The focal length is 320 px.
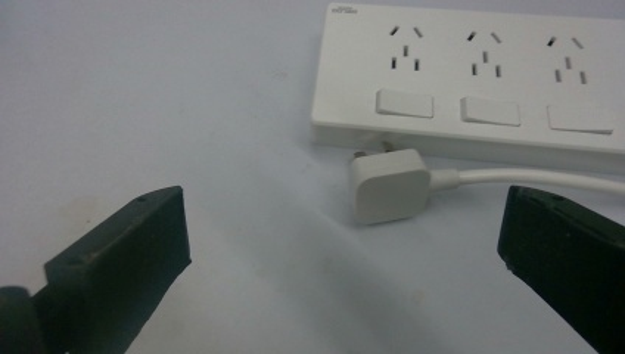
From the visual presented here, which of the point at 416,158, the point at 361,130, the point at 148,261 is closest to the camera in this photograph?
the point at 148,261

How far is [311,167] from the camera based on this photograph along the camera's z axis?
18.5 cm

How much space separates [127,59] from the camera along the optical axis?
0.717 ft

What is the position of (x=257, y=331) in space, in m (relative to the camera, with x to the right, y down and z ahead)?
(-0.027, 0.076, 0.156)

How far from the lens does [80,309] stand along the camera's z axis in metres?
0.057

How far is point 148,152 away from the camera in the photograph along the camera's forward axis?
0.193 metres

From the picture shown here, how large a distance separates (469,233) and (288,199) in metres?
0.098

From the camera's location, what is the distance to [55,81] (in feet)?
0.704

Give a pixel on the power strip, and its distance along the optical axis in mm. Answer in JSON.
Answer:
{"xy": [472, 81], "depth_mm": 173}

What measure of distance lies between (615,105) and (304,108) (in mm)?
165

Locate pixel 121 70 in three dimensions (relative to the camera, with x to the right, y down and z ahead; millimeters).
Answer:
(-129, -72, 216)

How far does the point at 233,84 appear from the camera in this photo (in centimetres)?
20.7

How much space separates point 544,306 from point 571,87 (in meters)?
0.114

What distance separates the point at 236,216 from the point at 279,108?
71mm

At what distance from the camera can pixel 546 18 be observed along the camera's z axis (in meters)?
0.186

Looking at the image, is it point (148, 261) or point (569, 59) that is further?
point (569, 59)

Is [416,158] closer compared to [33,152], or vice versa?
[416,158]

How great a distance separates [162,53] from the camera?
21.9 cm
